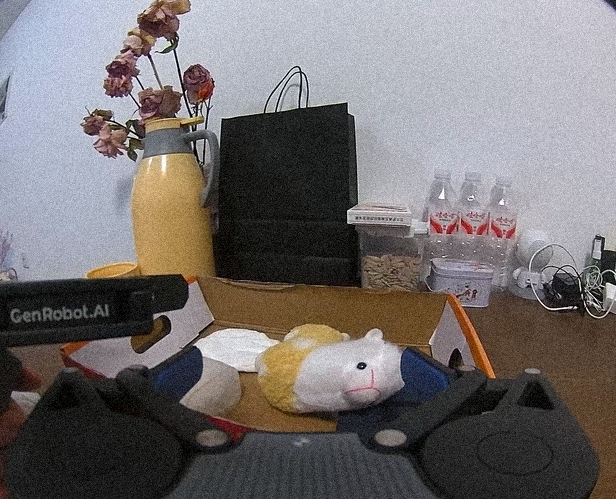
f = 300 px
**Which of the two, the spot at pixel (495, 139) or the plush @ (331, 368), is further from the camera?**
My answer is the spot at pixel (495, 139).

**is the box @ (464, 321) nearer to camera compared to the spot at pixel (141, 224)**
Yes

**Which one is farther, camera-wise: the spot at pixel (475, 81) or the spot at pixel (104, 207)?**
Looks like the spot at pixel (104, 207).

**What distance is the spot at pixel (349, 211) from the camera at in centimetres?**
It's about 45.3 cm away.

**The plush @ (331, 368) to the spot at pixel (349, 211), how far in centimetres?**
Roughly 29.4 cm.

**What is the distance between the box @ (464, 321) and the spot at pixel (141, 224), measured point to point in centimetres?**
Close to 46.4 cm.

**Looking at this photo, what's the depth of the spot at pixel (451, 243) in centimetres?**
Around 52.2 cm.

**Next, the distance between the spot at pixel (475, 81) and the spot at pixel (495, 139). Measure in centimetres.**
Best guess: 13.0 cm.

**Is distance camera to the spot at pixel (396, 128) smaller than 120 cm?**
Yes

